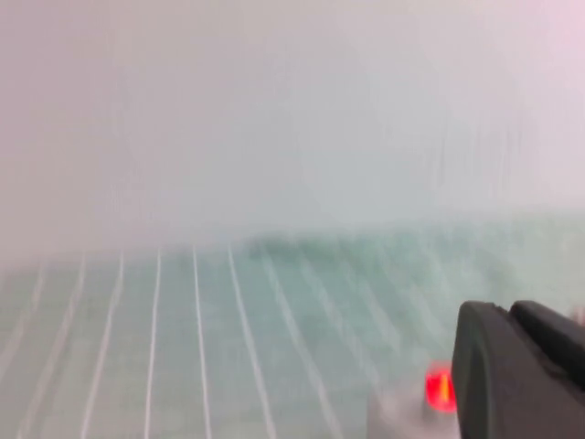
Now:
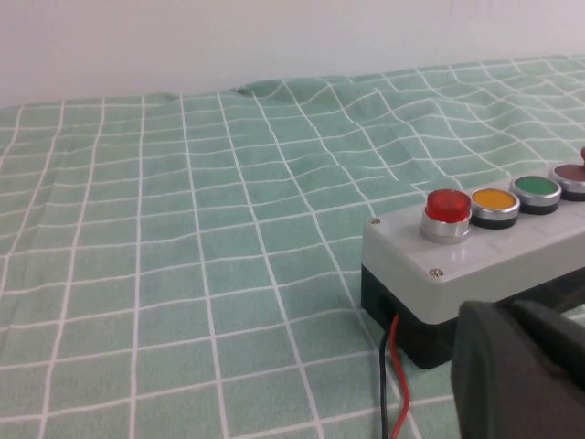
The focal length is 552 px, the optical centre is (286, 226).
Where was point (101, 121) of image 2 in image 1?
[117, 287]
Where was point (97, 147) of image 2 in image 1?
[113, 317]
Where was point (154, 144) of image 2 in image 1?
[168, 315]
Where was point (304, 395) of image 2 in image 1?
out of view
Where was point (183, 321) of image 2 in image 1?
out of view
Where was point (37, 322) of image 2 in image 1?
out of view
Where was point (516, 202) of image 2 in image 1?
hidden
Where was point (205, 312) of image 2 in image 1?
out of view
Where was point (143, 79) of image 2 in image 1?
[159, 251]
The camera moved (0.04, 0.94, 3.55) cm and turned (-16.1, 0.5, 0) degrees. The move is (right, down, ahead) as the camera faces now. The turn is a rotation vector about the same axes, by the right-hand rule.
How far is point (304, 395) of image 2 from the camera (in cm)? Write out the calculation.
Match in image 1: out of view, so can't triangulate
Depth by eye ~ 30.7 cm
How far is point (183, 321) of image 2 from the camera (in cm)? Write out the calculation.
Match in image 1: out of view, so can't triangulate
Depth by eye ~ 36.3 cm
